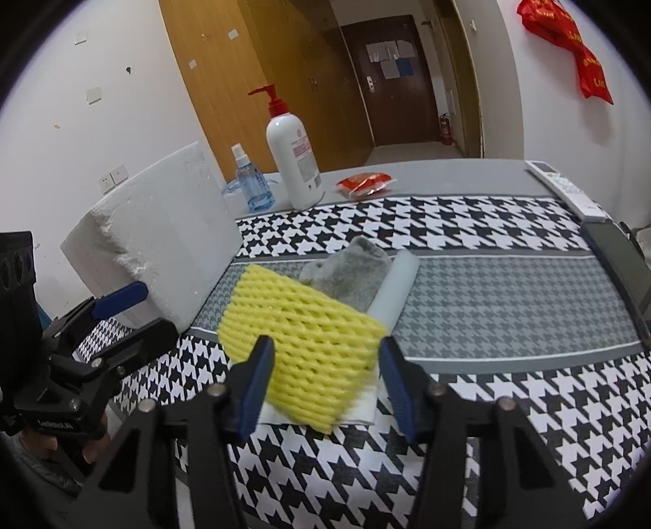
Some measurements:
Could you work out the distance between the spot at pixel (484, 161) and the spot at pixel (466, 184)?
A: 24.8 cm
B: 12.4 cm

B

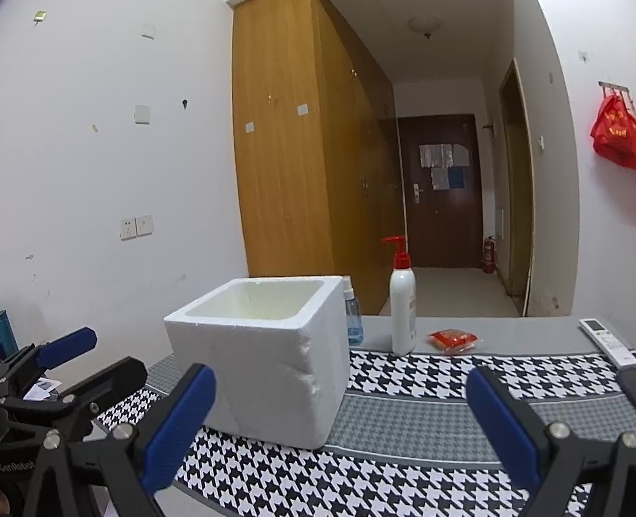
Could you work out the distance between the spot at pixel (420, 217) and the spot at pixel (361, 138)?
A: 399.1 cm
B: 810.4 cm
C: 196.6 cm

C

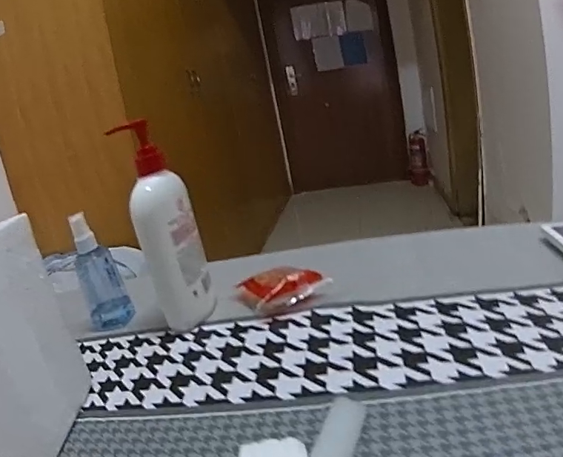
Could you work out the distance between the spot at pixel (465, 44) and the spot at pixel (40, 417)?
A: 274.4 cm
B: 72.9 cm
C: 141.5 cm

A

